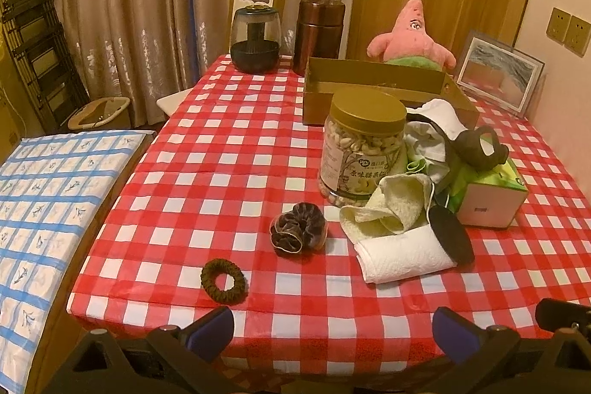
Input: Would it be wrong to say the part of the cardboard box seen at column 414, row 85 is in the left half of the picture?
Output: Yes
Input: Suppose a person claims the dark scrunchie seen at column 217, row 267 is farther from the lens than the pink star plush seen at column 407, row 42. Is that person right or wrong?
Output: Wrong
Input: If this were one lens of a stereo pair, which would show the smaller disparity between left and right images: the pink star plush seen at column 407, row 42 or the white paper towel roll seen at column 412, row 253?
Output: The pink star plush
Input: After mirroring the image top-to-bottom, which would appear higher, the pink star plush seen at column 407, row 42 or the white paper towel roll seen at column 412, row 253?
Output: The white paper towel roll
